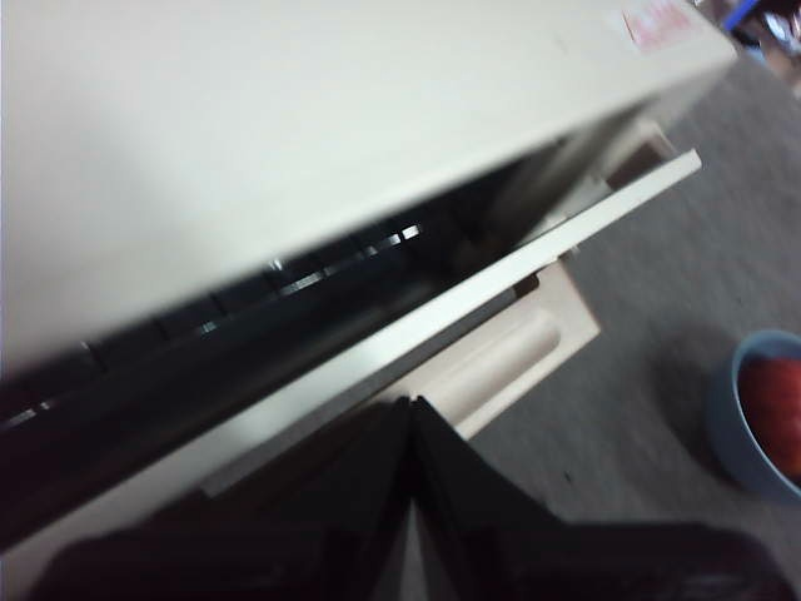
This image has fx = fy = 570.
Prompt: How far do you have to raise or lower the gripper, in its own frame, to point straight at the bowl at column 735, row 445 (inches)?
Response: 5.7 inches down.

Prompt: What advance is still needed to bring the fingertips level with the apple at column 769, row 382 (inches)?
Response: Roughly 8.5 inches.

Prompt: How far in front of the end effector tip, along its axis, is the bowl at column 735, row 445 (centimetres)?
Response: Roughly 19.8 centimetres.

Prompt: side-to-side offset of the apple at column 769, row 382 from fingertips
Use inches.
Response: 9.2 inches to the right.

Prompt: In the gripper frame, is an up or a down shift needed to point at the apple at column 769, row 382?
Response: Down.

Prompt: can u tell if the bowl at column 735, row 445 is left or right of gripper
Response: Right.

